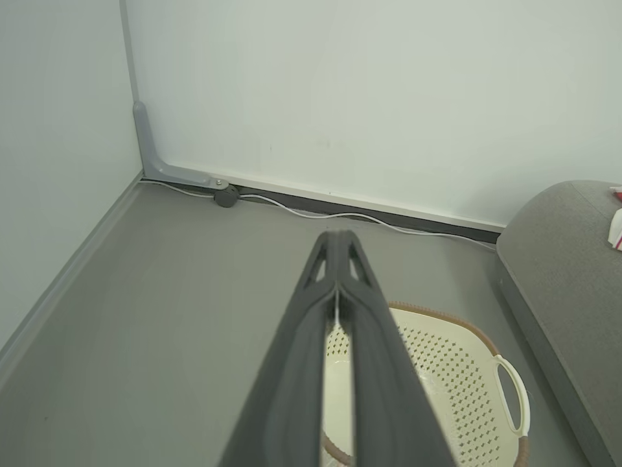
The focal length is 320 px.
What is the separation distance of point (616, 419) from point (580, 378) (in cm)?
7.3

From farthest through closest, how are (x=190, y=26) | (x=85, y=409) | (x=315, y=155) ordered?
1. (x=315, y=155)
2. (x=190, y=26)
3. (x=85, y=409)

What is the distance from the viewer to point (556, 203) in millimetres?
583

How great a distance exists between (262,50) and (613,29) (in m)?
0.65

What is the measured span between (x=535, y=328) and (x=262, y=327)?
523 mm

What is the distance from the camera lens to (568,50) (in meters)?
0.55

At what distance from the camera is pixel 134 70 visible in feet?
2.00

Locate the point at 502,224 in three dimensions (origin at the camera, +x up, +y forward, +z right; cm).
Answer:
(2.4, 85.6, 53.2)

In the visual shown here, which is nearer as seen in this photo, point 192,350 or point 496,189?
point 192,350

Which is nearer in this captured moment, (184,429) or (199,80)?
(184,429)

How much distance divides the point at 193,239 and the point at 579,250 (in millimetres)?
731

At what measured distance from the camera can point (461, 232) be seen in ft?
2.91

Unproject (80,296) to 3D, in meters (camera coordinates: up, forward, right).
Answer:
(-0.104, 0.543, -0.384)

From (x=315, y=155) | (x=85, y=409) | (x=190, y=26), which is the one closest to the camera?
(x=85, y=409)

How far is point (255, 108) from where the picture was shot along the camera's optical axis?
0.68 metres

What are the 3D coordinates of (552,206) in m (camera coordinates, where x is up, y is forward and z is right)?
(0.052, 0.588, 0.470)

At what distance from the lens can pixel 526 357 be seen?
63.7 centimetres

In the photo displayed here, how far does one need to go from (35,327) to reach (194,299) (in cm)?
23.5

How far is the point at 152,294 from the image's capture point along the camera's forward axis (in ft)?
1.87

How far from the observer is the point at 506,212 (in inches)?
32.81

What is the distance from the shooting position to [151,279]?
1.931ft

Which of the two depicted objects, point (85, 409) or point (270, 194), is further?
point (270, 194)

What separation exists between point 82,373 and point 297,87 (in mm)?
612
